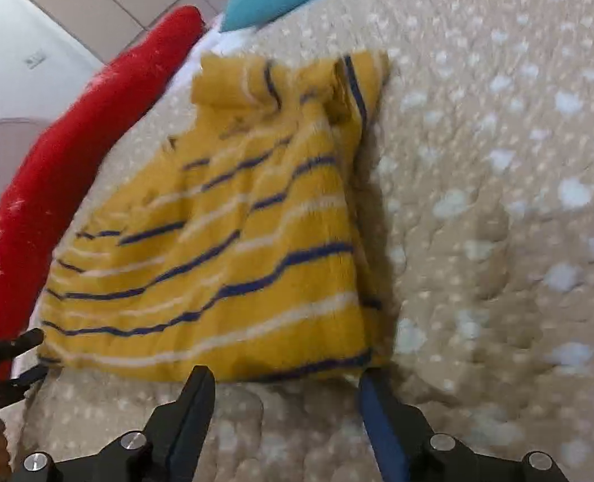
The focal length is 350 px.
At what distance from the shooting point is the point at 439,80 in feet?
0.62

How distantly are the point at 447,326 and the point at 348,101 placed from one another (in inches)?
5.76

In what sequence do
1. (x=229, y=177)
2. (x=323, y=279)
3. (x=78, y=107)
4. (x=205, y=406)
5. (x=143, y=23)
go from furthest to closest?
(x=143, y=23) → (x=78, y=107) → (x=229, y=177) → (x=323, y=279) → (x=205, y=406)

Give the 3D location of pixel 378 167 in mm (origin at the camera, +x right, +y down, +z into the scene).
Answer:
(42, -38, 172)

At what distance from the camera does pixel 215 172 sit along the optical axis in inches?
8.65

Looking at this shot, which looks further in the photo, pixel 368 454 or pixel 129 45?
pixel 129 45

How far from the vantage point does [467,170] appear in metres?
0.14

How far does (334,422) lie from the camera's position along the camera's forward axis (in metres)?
0.11

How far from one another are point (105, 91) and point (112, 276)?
648 mm

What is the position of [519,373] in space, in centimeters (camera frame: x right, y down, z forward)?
(6.7, 3.7, 8.3)

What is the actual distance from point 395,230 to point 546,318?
7.4cm

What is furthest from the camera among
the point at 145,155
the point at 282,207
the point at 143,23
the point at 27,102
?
the point at 143,23

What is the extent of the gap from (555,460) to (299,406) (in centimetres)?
9.2

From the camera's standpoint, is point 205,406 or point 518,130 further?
point 518,130

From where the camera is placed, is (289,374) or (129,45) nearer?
(289,374)

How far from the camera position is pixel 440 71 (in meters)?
0.19

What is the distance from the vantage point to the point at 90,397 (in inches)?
7.98

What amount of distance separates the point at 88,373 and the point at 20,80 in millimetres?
1969

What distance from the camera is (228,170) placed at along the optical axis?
0.21 m

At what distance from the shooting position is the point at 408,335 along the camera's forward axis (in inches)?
4.51

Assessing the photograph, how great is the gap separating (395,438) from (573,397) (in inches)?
2.22

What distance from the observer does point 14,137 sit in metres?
1.19

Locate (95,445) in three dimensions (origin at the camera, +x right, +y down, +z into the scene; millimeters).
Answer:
(-131, 128, 169)
